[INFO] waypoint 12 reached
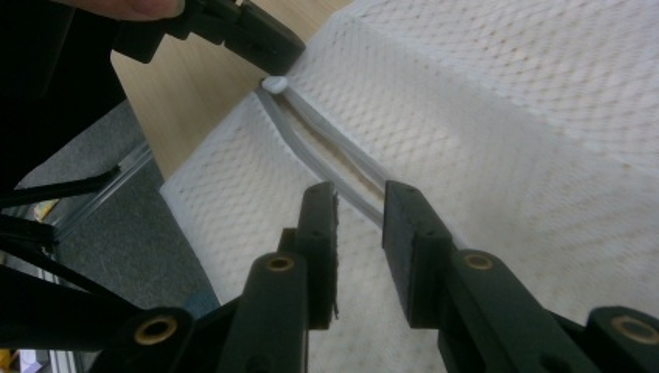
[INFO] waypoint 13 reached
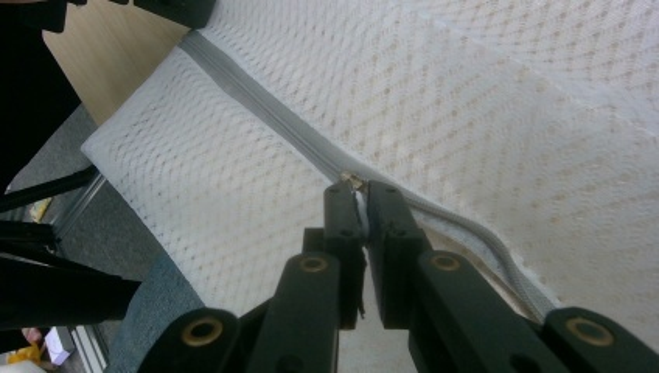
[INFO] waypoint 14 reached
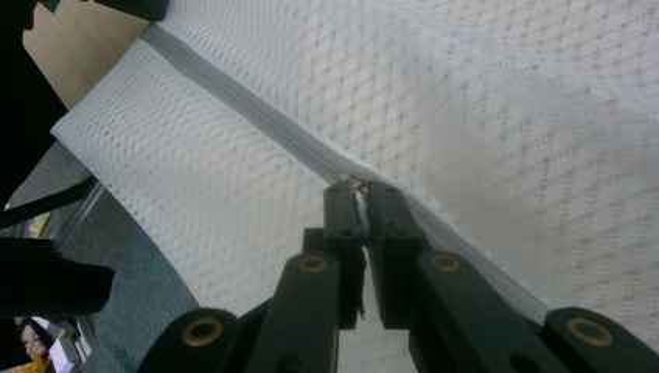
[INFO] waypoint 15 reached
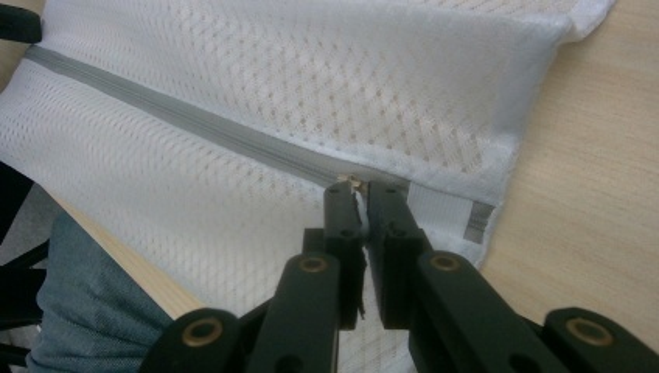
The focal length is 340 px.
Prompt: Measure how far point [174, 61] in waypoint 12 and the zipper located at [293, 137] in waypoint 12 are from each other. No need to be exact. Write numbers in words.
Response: thirteen centimetres

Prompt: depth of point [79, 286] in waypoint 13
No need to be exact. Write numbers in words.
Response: thirty-two centimetres

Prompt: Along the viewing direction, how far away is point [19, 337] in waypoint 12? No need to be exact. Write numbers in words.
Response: twenty-six centimetres

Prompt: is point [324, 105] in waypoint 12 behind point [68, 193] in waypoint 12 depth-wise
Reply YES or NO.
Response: NO

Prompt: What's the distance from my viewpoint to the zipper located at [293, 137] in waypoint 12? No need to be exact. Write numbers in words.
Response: eighteen centimetres

